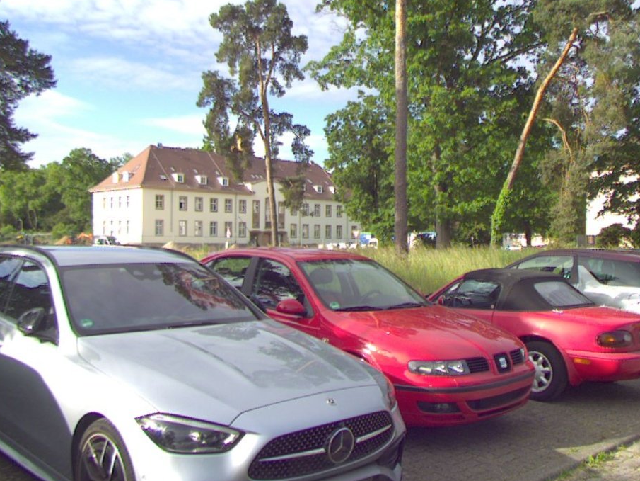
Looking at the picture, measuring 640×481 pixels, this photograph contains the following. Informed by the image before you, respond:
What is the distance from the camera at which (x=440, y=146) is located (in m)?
50.1

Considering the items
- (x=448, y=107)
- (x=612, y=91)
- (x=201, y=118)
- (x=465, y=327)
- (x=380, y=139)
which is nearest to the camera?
(x=465, y=327)

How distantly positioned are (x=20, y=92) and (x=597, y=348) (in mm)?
47132

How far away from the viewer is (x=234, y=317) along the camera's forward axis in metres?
4.90

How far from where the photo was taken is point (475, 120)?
49.4m

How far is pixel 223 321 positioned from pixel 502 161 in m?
45.7

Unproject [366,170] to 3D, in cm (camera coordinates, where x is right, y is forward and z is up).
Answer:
(502, 7525, 725)

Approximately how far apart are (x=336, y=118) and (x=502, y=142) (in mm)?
33482

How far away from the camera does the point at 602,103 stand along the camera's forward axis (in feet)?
143

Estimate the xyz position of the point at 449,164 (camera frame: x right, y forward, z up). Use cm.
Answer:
(882, 4787, 497)

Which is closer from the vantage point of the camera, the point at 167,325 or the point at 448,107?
the point at 167,325

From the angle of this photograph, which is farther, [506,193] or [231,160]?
[231,160]

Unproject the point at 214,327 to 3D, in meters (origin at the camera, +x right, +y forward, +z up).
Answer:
(-0.65, 4.32, -0.51)

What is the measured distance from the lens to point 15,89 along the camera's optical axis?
45.3 m

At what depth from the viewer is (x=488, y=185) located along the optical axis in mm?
48555

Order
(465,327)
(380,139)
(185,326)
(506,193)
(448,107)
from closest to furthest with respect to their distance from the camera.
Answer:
(185,326)
(465,327)
(506,193)
(448,107)
(380,139)

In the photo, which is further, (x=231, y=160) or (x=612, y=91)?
(x=231, y=160)

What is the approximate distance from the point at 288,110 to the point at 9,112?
72.5ft

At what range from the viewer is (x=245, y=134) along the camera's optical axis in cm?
5880

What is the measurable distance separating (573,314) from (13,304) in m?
5.06

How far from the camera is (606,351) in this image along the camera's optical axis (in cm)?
660

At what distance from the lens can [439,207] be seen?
4861 centimetres

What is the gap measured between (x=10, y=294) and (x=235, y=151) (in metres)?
54.9
